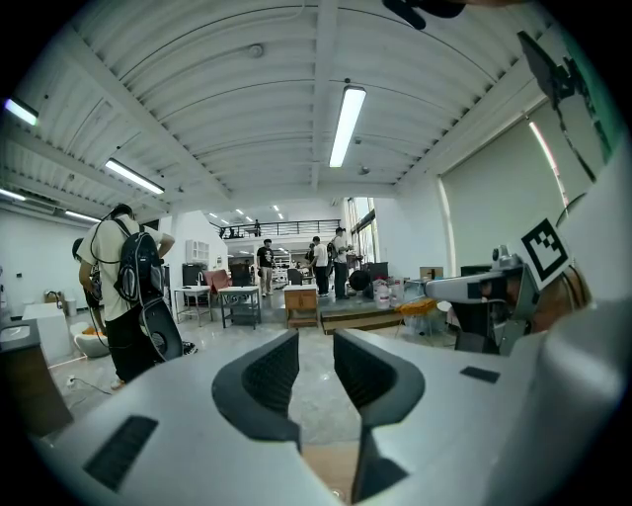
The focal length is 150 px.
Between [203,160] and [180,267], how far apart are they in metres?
2.033

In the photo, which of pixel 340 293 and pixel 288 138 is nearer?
pixel 288 138

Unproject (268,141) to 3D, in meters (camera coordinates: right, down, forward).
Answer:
(-0.473, -1.267, 1.329)

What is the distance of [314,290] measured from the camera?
85.30 inches

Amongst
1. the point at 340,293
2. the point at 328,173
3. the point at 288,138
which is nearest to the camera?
the point at 288,138

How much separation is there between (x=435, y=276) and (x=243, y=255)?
14.085 ft

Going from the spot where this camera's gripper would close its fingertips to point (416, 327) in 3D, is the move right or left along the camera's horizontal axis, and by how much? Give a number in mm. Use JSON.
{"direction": "right", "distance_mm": 1393}

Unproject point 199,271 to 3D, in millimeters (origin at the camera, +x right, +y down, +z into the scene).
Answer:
(-1941, 229, 2210)

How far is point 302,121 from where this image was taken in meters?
1.092

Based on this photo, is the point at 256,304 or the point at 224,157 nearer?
the point at 224,157

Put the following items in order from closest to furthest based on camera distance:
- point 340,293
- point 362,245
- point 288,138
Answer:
point 288,138 → point 340,293 → point 362,245

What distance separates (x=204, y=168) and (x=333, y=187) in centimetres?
194.5

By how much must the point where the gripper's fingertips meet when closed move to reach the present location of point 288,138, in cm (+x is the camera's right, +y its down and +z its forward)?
(-25.1, -132.7, 120.5)

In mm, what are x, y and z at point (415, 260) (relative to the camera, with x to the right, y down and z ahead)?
(1663, 37, 2090)

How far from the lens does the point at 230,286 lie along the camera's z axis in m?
2.504

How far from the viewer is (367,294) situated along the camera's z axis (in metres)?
2.777

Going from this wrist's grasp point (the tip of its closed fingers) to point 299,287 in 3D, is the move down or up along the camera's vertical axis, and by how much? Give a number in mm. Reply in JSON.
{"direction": "down", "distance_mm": 405}

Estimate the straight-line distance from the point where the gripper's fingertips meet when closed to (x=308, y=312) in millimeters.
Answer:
2296

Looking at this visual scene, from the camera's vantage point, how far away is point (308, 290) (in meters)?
2.159

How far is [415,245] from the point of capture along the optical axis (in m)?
2.057

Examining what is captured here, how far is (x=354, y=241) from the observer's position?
402.4 cm

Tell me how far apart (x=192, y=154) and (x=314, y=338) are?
2.787 m

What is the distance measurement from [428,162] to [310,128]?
1.574 metres

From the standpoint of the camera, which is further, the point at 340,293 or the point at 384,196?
the point at 340,293

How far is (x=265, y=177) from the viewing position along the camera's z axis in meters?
2.008

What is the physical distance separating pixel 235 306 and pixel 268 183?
2.050m

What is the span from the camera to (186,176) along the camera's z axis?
5.131 feet
